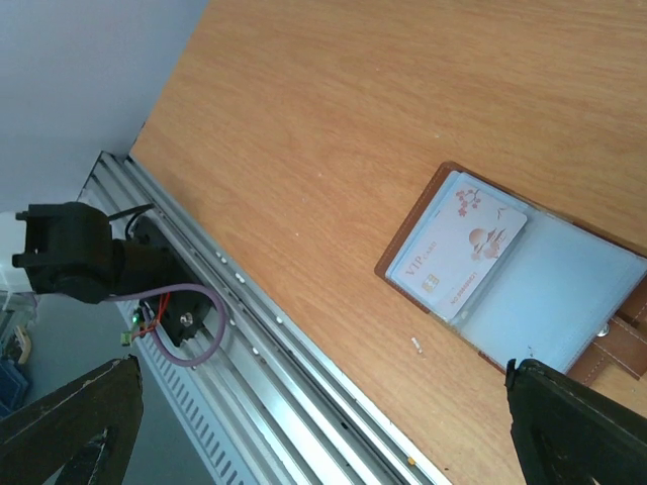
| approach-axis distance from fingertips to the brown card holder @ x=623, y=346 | 97 millimetres |
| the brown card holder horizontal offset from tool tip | 162 millimetres right |
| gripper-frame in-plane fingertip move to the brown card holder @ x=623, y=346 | 162 millimetres right, 72 millimetres down |
